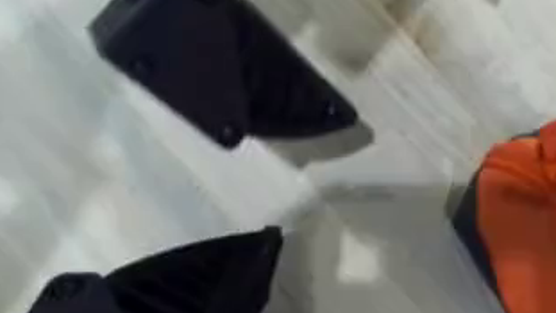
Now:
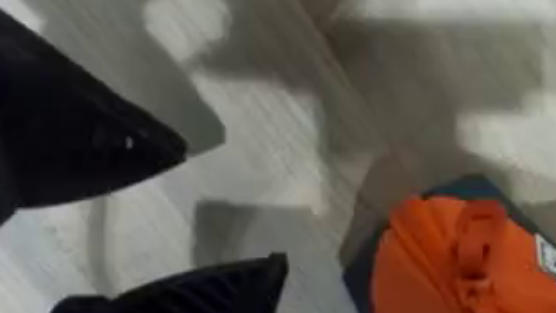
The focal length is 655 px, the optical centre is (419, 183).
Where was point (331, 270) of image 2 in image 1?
[442, 228]
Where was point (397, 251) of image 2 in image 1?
[497, 172]
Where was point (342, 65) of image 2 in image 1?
[431, 58]
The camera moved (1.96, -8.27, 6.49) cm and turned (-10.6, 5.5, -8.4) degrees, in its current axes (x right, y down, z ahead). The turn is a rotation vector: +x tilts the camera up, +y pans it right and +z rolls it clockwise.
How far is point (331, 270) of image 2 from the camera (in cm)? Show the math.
Match in image 1: (442, 228)
Lens distortion: small
Corrected for the turn = (442, 228) rotated by (10.6, -5.5, 8.4) degrees = (381, 105)
Disparity in y = 105 − 270 = -165 px
Pixels from centre = 105 − 183 = -78 px
Depth = (focal length × move down − pixels from centre × move ahead) / disparity = (655 × (-8.27) − (-78) × 6.49) / (-165) = (-5416.85 − (-506.22)) / (-165) = -4910.63 / (-165) = 29.8 cm
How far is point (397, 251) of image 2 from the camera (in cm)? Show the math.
Match in image 1: (497, 172)
Lens distortion: small
Corrected for the turn = (497, 172) rotated by (10.6, -5.5, 8.4) degrees = (444, 57)
Disparity in y = 57 − 251 = -194 px
Pixels from centre = 57 − 183 = -126 px
Depth = (focal length × move down − pixels from centre × move ahead) / disparity = (655 × (-8.27) − (-126) × 6.49) / (-194) = (-5416.85 − (-817.74)) / (-194) = -4599.11 / (-194) = 23.7 cm
